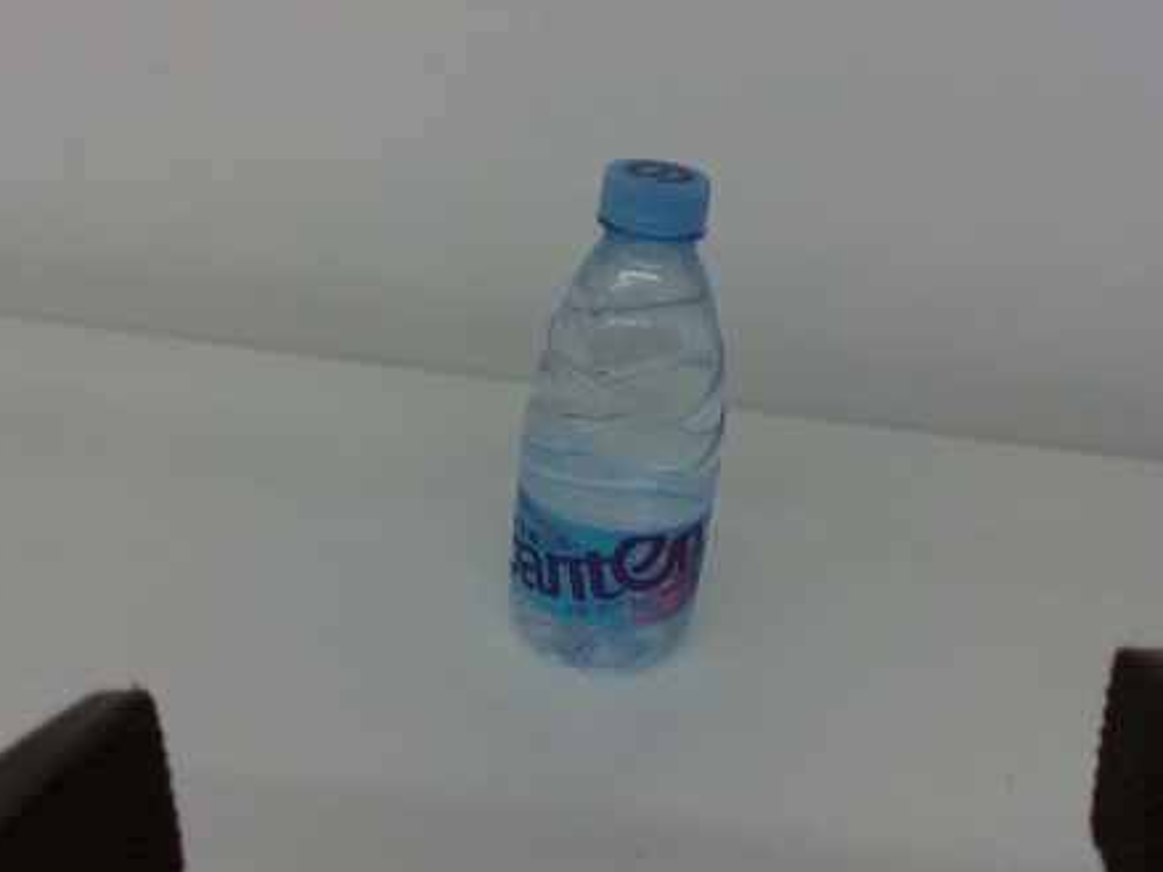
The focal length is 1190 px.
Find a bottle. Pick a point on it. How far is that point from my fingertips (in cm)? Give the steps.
Where the fingertips would meet: at (647, 795), depth ≈ 11.9 cm
Bottle: at (626, 404), depth ≈ 34.4 cm
Ahead = object depth - fingertip depth = 34.4 - 11.9 = 22.5 cm
Right of the fingertips ≈ 0.8 cm
Down from the fingertips ≈ -5.2 cm
Straight-line distance = √(ahead² + right² + down²) = √(22.5² + 0.8² + (-5.2)²) = 23.1 cm
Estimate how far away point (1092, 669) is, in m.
0.455
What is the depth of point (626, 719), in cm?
39.3
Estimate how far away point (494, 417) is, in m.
0.570
